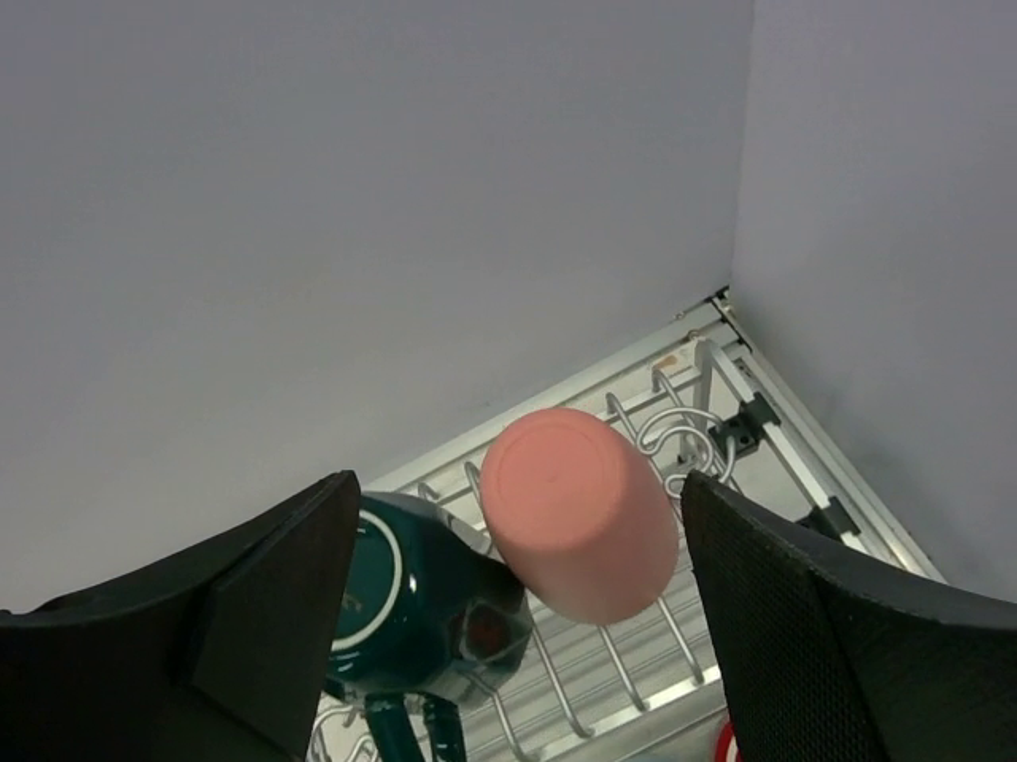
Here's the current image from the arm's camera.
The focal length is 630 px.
Operator: width check, the pink cup at [577, 507] vs 30 millimetres: is it wider
Robot: yes
Operator: How far away does the green cup at [436, 626] sit from the point where this was shot (millimeters)? Say it as you would aloud.
Robot: two hundred ten millimetres
Operator: Not the pixel distance, the real one: how far is the pink cup at [577, 507] from the rack at [701, 377] (millimeters)? Say it as you would aloud.
Robot: one hundred eighty-nine millimetres
Operator: Tell me the distance from the viewpoint to the pink cup at [577, 507]. Measure in millimeters. Say it as you would aloud.
Robot: two hundred eight millimetres
